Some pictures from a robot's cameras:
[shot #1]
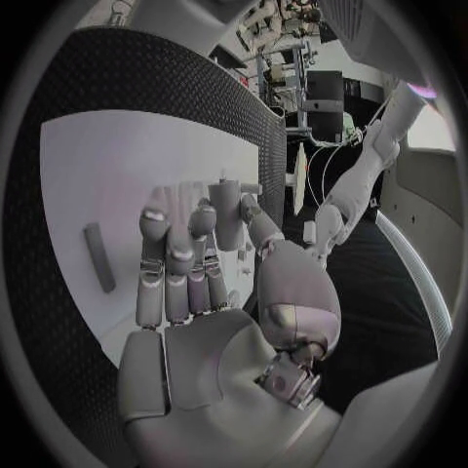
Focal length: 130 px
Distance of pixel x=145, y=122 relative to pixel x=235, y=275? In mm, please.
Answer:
294
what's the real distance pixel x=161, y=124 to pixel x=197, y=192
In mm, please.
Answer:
85
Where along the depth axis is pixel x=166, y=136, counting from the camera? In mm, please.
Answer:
120
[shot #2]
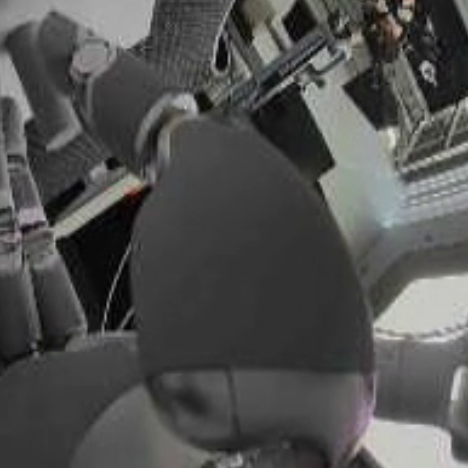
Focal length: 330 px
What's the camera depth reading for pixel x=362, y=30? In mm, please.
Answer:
2596
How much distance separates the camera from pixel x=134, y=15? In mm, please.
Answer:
177
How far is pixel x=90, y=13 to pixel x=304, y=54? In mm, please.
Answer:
1176
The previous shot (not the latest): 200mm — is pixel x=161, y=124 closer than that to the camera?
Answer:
yes
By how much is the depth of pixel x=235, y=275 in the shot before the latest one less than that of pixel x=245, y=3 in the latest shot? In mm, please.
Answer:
847
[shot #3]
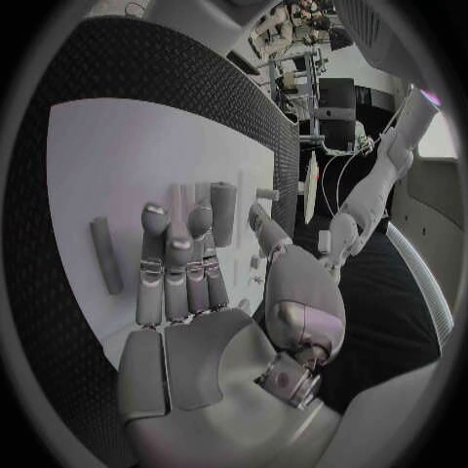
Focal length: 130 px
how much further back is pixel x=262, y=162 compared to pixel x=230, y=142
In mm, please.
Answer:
82
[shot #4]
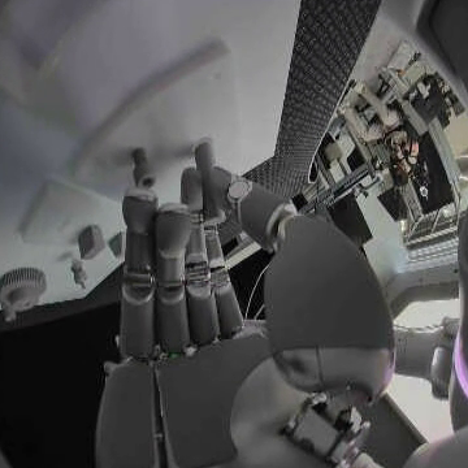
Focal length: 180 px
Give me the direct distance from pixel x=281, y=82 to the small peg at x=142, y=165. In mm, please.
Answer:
116
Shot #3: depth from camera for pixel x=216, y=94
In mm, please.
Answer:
139
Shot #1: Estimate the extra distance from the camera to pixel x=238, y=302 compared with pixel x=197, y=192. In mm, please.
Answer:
143
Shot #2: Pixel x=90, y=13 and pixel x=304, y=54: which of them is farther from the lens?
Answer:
pixel x=304, y=54
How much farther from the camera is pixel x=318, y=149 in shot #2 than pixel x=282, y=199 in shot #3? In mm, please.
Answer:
867
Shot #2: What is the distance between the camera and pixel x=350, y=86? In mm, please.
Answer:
3250
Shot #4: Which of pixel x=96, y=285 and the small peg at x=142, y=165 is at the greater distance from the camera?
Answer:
pixel x=96, y=285
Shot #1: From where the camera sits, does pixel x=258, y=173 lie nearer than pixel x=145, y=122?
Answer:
no
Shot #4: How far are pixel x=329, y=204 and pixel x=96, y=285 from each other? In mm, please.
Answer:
1286
